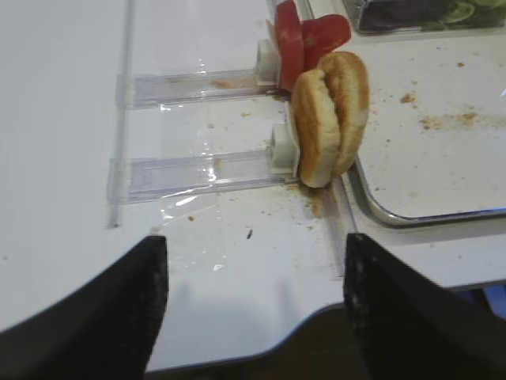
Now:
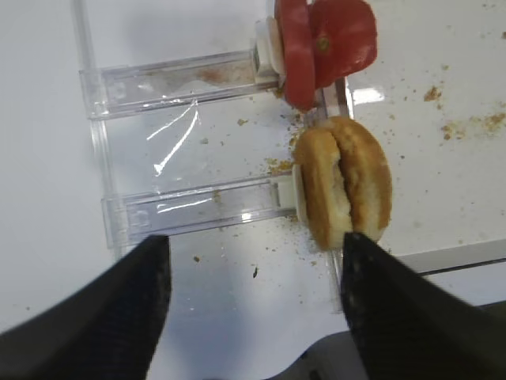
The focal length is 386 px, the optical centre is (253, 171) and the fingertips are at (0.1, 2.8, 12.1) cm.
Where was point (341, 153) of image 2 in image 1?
[326, 73]
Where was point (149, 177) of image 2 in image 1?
[158, 150]
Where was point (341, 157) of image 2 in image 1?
[326, 74]
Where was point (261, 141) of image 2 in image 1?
[260, 128]
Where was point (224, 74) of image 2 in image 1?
[233, 83]
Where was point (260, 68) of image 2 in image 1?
[261, 69]
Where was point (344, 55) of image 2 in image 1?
[326, 41]
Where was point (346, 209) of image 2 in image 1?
[332, 105]
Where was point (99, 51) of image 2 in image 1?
[135, 69]
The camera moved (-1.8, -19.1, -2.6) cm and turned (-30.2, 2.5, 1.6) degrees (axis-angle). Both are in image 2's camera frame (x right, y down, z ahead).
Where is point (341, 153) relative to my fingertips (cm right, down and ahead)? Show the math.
Same point in image 1: (326, 73)
Lens distortion: small
Corrected for the turn = (326, 73) rotated by (30.2, -2.5, -1.6) degrees = (324, -208)
Disparity in y = -208 - 153 = -361 px
Pixels from centre = -208 - 171 = -379 px
Depth = (focal length * move down - pixels from centre * move ahead) / disparity = (386 * (-19.1) - (-379) * (-2.6)) / (-361) = (-7372.6 - 985.4) / (-361) = -8358 / (-361) = 23.2 cm
Right of the camera = (x - centre x) * depth / focal length = (341 - 253) * 23.2 / 386 = 5.3 cm
Down from the camera = (y - centre y) * depth / focal length = (153 - 171) * 23.2 / 386 = -1.1 cm
From the fingertips = (right, down, depth) - fingertips = (5.3, -1.1, 23.2) - (0.1, 2.8, 12.1) = (5.2, -3.9, 11.1) cm
Between the fingers? no
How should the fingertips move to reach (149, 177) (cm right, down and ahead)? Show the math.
Same point in image 1: (158, 150)
Lens distortion: small
Corrected for the turn = (158, 150) rotated by (30.2, -2.5, -1.6) degrees = (115, -81)
Disparity in y = -81 - 177 = -258 px
Pixels from centre = -81 - 171 = -252 px
Depth = (focal length * move down - pixels from centre * move ahead) / disparity = (386 * (-19.1) - (-252) * (-2.6)) / (-258) = (-7372.6 - 655.2) / (-258) = -8027.8 / (-258) = 31.1 cm
Right of the camera = (x - centre x) * depth / focal length = (149 - 253) * 31.1 / 386 = -8.4 cm
Down from the camera = (y - centre y) * depth / focal length = (177 - 171) * 31.1 / 386 = 0.5 cm
From the fingertips = (right, down, depth) - fingertips = (-8.4, 0.5, 31.1) - (0.1, 2.8, 12.1) = (-8.5, -2.3, 19.0) cm
Between the fingers? no
